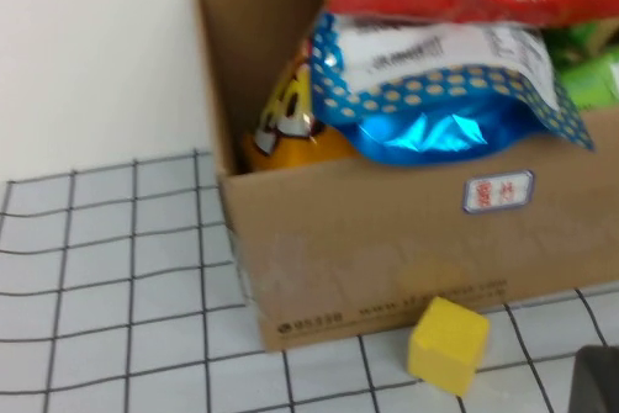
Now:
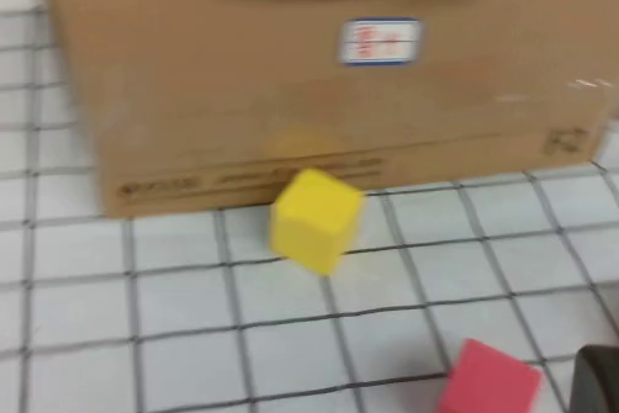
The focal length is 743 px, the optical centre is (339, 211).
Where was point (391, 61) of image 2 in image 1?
[509, 204]
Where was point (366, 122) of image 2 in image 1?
[489, 254]
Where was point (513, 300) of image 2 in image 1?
out of view
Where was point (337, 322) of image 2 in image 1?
out of view
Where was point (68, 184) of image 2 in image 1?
[230, 319]
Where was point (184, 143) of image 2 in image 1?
[330, 288]
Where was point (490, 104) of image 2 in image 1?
[605, 225]
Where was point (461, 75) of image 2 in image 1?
[575, 207]
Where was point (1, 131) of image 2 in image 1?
[170, 272]
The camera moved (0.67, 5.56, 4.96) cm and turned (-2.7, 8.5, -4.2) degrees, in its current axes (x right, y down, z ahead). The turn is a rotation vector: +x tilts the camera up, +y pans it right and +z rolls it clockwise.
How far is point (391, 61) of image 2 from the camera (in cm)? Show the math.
Same point in image 1: (509, 204)
Lens distortion: small
Without the rotation = (509, 204) rotated by (2.7, -8.5, 4.2) degrees = (398, 178)
Disparity in y = 178 - 61 = 117 px
Pixels from centre = 178 - 211 = -33 px
Depth = (focal length * move down - pixels from centre * move ahead) / disparity = (743 * 5.56 - (-33) * 4.96) / 117 = (4131.08 - (-163.68)) / 117 = 4294.76 / 117 = 36.7 cm
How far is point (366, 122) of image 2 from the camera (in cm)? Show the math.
Same point in image 1: (489, 254)
Lens distortion: small
Without the rotation = (489, 254) rotated by (2.7, -8.5, 4.2) degrees = (375, 225)
Disparity in y = 225 - 122 = 103 px
Pixels from centre = 225 - 211 = 14 px
Depth = (focal length * move down - pixels from centre * move ahead) / disparity = (743 * 5.56 - 14 * 4.96) / 103 = (4131.08 - 69.44) / 103 = 4061.64 / 103 = 39.4 cm
